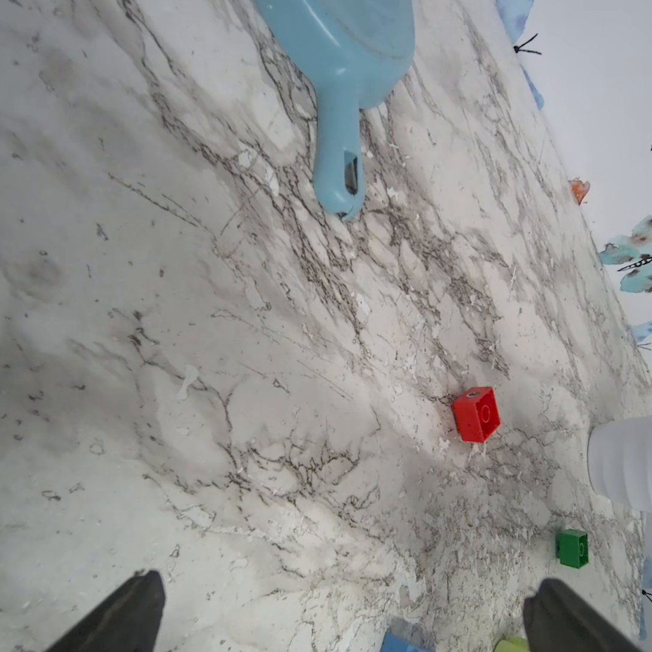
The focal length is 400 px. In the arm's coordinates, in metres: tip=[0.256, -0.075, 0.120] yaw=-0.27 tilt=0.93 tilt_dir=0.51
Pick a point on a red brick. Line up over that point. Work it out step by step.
Red brick: pixel (476, 415)
Going straight down, the gripper lands at: (165, 516)
Gap right in the image ≈ 0.219 m
Gap up in the image ≈ 0.042 m
Image right, in the arm's axes = (cos(yaw), sin(yaw)) = (cos(-0.27), sin(-0.27)) = (0.964, -0.267)
Image up, in the arm's axes = (-sin(yaw), cos(yaw)) = (0.267, 0.964)
Move = gap right × image right + gap up × image up = 0.219 × (0.964, -0.267) + 0.042 × (0.267, 0.964) = (0.222, -0.018) m
New position = tip + move = (0.256, -0.075) + (0.222, -0.018) = (0.478, -0.093) m
Length of the move = √(0.222² + (-0.018)²) = 0.223 m
Lined up before the move (within 0.02 m)? 0.223 ≥ 0.02, so no
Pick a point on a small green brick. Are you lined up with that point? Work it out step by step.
Small green brick: pixel (572, 548)
Going straight down, the gripper lands at: (165, 516)
Gap right in the image ≈ 0.423 m
Gap up in the image ≈ -0.090 m
Image right, in the arm's axes = (cos(yaw), sin(yaw)) = (cos(-0.27), sin(-0.27)) = (0.964, -0.267)
Image up, in the arm's axes = (-sin(yaw), cos(yaw)) = (0.267, 0.964)
Move = gap right × image right + gap up × image up = 0.423 × (0.964, -0.267) + (-0.090) × (0.267, 0.964) = (0.384, -0.200) m
New position = tip + move = (0.256, -0.075) + (0.384, -0.200) = (0.640, -0.275) m
Length of the move = √(0.384² + (-0.200)²) = 0.433 m
Lined up (within 0.02 m)? 0.433 ≥ 0.02, so no
